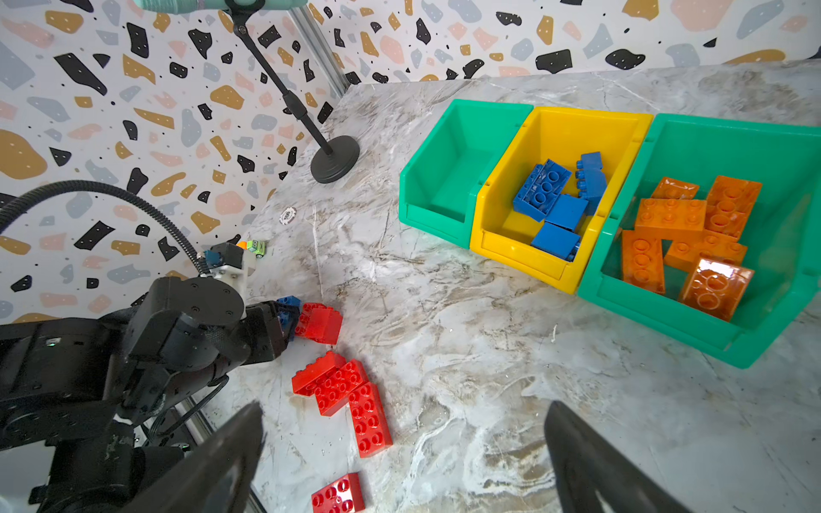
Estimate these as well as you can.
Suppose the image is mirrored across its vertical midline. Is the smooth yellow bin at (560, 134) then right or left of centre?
left
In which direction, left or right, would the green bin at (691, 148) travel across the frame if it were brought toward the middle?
left
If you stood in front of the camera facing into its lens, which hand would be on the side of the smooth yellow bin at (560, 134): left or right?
left
